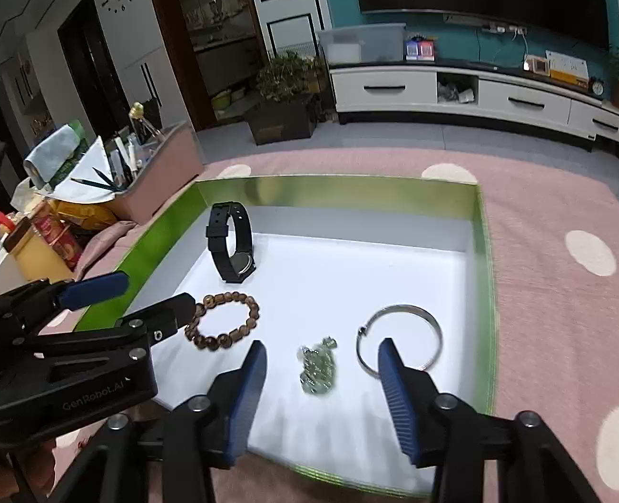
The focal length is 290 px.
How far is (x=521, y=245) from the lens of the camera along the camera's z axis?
0.23m

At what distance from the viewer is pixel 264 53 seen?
5.748 feet

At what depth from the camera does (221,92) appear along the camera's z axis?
2.81m

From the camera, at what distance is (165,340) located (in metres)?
0.24

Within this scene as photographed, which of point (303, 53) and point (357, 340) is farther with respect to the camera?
point (303, 53)

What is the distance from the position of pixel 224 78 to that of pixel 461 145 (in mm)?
2696

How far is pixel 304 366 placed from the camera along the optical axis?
19.5cm

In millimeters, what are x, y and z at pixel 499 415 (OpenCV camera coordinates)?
(121, 103, 137)

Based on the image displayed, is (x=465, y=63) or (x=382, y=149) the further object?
(x=465, y=63)

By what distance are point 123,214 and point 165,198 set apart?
0.260 ft

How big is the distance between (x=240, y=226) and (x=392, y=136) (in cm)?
144.7

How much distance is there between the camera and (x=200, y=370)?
0.21 m

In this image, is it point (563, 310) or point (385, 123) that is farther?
point (385, 123)

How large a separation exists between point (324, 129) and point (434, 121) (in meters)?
0.68

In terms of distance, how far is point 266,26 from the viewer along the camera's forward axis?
62.61 inches

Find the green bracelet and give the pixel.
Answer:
(318, 367)

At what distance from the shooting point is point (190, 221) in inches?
11.60

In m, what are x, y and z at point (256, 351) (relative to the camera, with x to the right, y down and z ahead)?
(-0.021, 0.038, 0.107)
